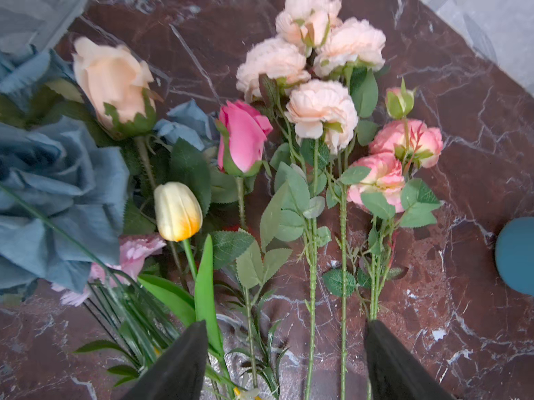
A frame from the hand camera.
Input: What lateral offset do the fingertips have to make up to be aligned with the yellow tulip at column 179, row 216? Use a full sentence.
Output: The side-to-side move that centers the gripper on the yellow tulip at column 179, row 216 is 0.082m left.
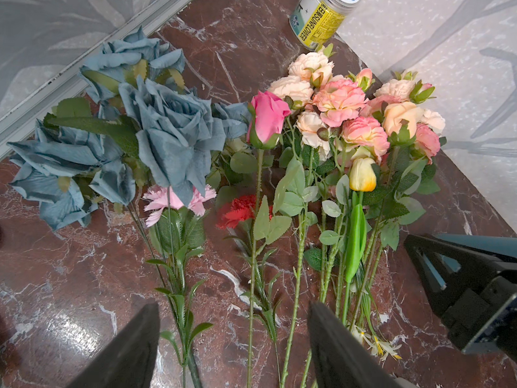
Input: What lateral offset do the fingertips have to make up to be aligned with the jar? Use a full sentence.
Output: The side-to-side move that centers the gripper on the jar is 0.139m right.
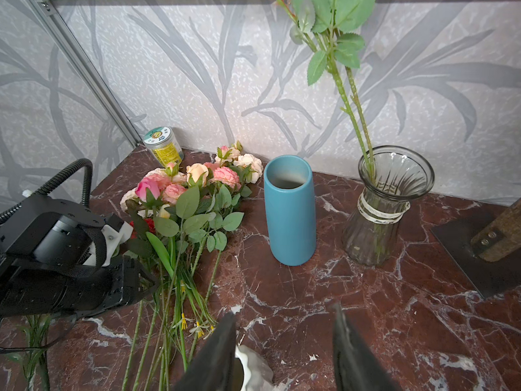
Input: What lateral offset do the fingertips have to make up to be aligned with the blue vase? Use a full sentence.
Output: The side-to-side move that centers the gripper on the blue vase is 0.024m right.
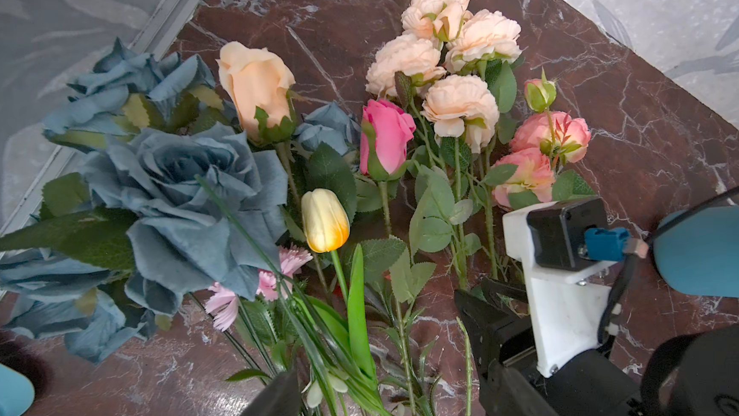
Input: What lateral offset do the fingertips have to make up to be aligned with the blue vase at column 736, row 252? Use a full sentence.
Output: The side-to-side move that centers the gripper on the blue vase at column 736, row 252 is 0.344m right.
